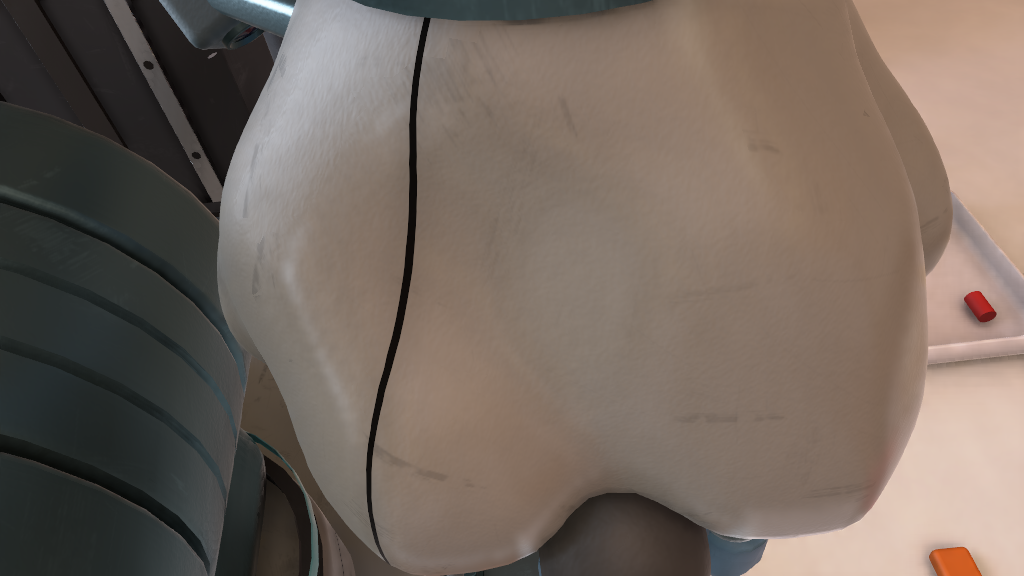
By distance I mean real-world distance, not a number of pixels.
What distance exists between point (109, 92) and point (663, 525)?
419 mm

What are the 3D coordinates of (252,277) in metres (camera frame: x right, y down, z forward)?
(-0.028, -0.001, 0.074)

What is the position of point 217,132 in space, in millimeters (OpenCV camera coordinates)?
(-178, -94, 410)

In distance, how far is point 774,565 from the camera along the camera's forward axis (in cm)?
39.1

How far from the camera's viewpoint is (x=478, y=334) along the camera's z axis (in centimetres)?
6.9

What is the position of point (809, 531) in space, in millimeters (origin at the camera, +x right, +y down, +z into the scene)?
(34, 28, 77)

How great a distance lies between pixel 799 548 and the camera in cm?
39.6

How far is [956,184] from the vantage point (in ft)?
1.953

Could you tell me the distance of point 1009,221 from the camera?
558 mm

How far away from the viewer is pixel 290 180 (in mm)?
69

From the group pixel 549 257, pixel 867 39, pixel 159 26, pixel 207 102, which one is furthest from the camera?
pixel 207 102

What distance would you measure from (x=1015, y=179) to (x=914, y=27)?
0.932 ft

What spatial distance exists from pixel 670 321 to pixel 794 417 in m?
0.017

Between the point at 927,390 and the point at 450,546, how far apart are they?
482 mm

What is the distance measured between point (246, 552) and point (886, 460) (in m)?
0.176

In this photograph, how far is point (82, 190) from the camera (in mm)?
131

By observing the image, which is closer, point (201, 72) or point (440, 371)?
point (440, 371)

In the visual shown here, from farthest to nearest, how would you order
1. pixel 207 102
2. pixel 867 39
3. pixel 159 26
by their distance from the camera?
1. pixel 207 102
2. pixel 159 26
3. pixel 867 39

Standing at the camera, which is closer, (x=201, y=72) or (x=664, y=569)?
(x=664, y=569)

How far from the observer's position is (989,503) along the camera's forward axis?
15.85 inches

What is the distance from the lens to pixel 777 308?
0.200 feet

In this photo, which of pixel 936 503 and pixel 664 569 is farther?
pixel 936 503
